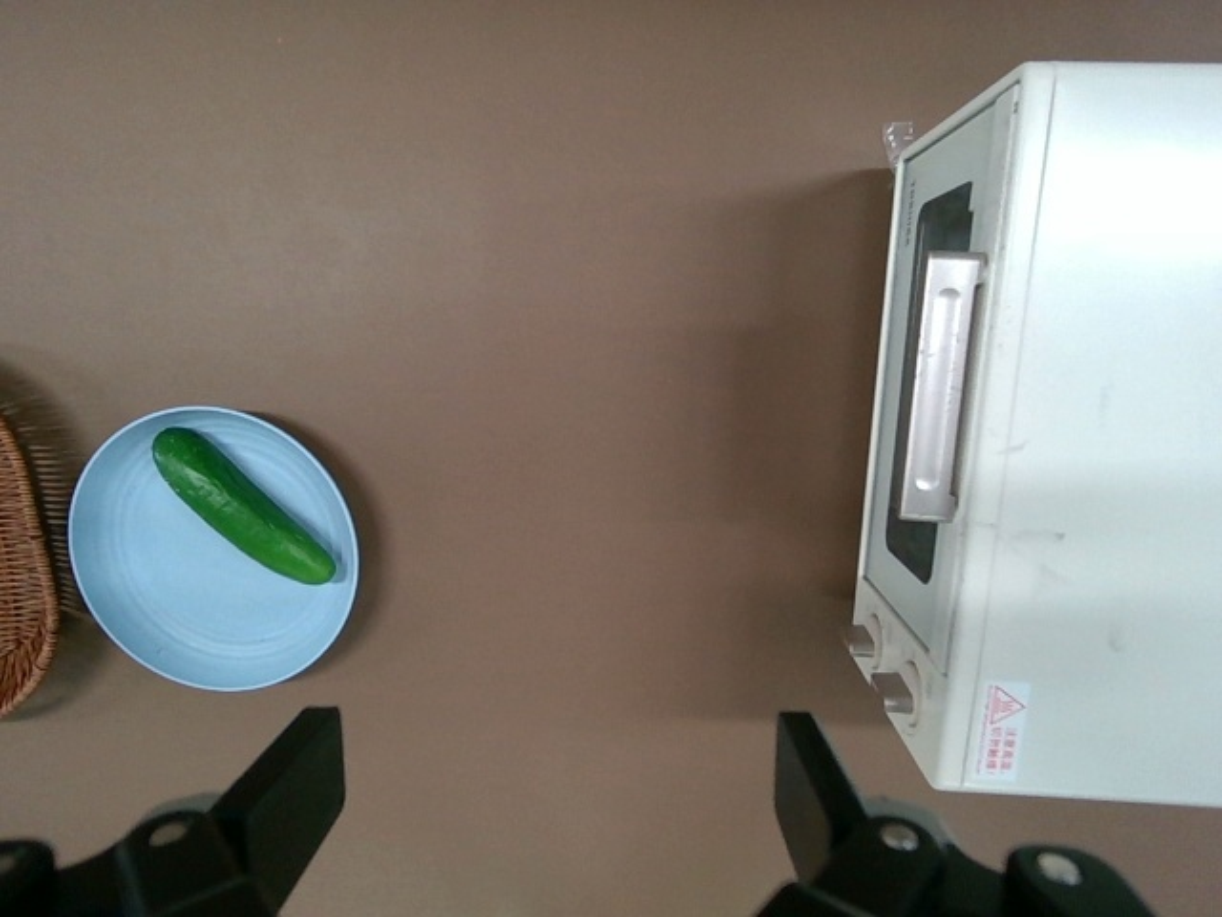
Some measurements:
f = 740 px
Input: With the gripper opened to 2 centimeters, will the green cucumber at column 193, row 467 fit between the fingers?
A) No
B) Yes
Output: A
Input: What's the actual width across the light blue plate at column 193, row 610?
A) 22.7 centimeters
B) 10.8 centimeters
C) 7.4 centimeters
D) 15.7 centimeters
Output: A
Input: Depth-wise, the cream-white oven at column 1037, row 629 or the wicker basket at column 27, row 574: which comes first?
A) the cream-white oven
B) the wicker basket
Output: A
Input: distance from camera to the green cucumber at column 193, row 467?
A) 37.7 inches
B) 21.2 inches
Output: B
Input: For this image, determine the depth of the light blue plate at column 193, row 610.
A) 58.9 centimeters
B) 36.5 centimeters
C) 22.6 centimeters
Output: A
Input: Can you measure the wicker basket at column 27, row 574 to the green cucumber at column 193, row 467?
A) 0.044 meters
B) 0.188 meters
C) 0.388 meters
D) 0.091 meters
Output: B
